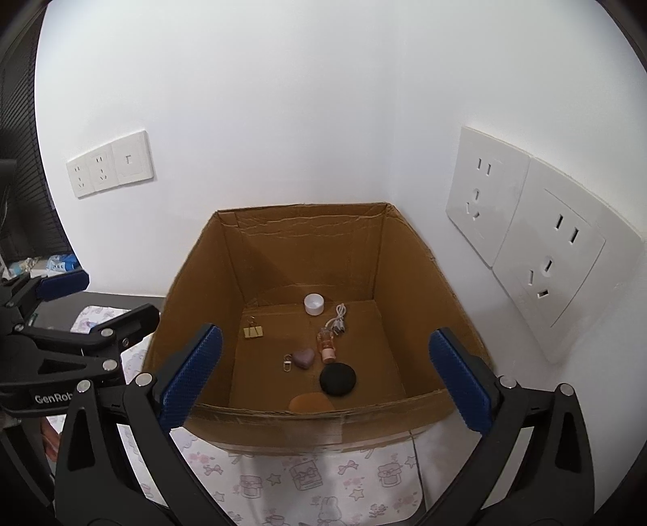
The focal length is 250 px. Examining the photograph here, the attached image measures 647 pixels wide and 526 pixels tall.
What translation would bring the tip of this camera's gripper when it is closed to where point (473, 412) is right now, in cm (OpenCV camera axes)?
(4.9, 1.7, -6.8)

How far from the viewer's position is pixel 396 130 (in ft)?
1.06

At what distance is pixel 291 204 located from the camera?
0.39m

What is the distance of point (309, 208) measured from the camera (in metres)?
0.37

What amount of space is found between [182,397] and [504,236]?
194 mm

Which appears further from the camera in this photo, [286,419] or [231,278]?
[231,278]

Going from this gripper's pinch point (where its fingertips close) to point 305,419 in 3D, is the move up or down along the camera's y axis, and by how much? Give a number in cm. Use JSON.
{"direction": "down", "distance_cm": 6.8}

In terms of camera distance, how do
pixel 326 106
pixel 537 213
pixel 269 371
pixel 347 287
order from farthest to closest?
pixel 347 287 → pixel 269 371 → pixel 326 106 → pixel 537 213

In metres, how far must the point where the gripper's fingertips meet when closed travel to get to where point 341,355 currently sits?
0.29

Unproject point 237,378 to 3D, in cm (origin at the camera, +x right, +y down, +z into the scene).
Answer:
(-14.2, 19.9, 35.2)

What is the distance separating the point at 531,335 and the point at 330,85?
35.3 cm

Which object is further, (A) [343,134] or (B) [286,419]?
(A) [343,134]

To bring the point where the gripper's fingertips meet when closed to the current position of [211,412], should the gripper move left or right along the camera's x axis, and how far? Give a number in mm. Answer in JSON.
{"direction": "left", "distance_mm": 79}

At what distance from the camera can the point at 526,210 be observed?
0.368 feet

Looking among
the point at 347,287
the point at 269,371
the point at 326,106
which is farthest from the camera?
the point at 347,287

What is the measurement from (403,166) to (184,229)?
389mm

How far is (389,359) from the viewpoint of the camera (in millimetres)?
379

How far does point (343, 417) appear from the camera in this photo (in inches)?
5.38

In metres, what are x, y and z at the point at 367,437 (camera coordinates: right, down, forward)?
(0.040, 0.169, 0.185)

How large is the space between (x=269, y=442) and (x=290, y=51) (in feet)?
1.48

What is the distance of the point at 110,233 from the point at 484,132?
0.65 m

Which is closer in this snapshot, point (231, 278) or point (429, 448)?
point (429, 448)

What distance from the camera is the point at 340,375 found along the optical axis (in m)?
0.34

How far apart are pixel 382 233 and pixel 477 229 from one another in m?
0.24

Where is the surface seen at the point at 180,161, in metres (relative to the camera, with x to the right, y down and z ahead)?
(-0.231, -0.151, 0.332)

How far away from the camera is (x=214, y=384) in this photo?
0.28 m

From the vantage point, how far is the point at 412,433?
0.714 ft
